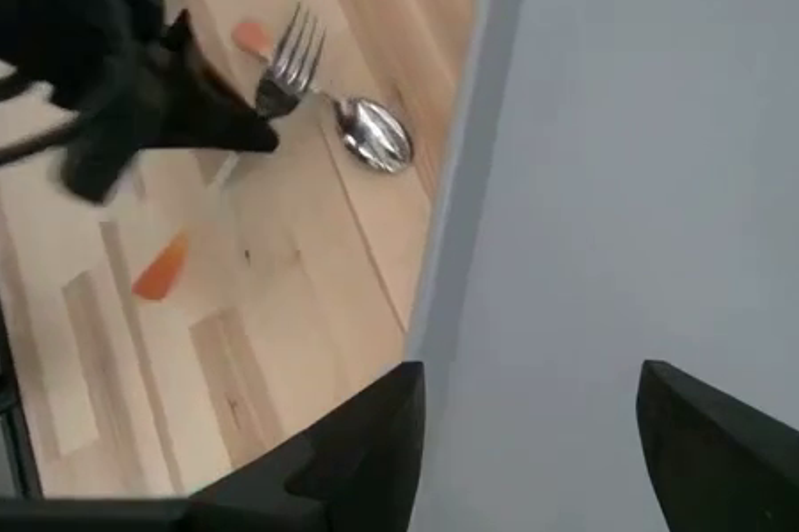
(1) Could you tell me the side and height adjustment to line the gripper up with the tray seen at (757,178)? Spell it out.
Solution: right: thirteen centimetres, up: one centimetre
(2) For alignment with the silver fork seen at (290,55), what lateral step should the arm take? Spell it out.
Solution: left: thirteen centimetres
(3) Still short of the silver fork seen at (290,55) after the jaws advance 14 centimetres straight ahead?
Solution: yep
(4) At what distance from the camera does the tray seen at (757,178) appear? Spell it out.
Solution: twenty-nine centimetres
